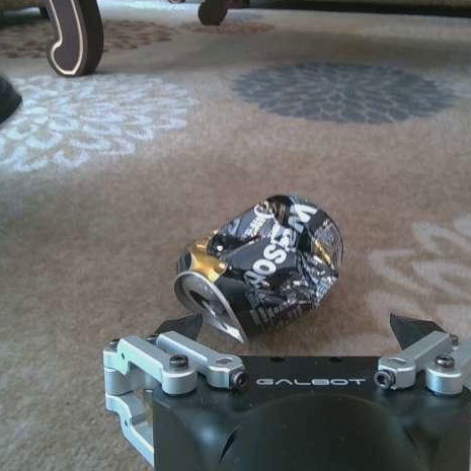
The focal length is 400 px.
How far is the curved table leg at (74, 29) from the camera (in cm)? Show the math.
True span ~ 7.9 cm
Opposite edges: (54, 31), (101, 27)
Span in the image = sqrt((101 - 54)**2 + (31 - 27)**2) = 47 px
Depth = focal length * true span / span in the image = 400 * 7.9 / 47 = 67.2 cm
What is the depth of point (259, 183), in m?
0.388
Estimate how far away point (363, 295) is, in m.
0.262
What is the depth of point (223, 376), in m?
0.122
